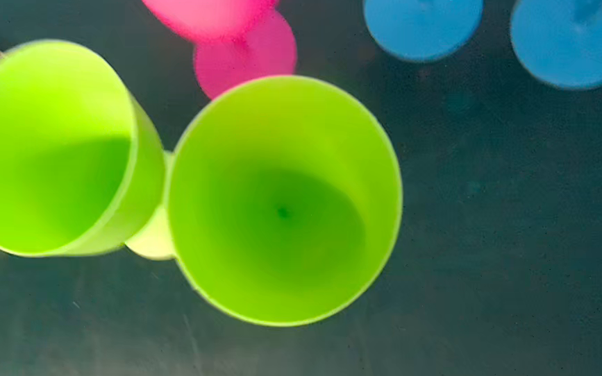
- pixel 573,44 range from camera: 350 millimeters.
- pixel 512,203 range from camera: 337 millimeters.
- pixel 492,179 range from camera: 340 millimeters.
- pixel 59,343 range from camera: 321 millimeters.
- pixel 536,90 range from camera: 349 millimeters.
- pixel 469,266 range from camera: 331 millimeters.
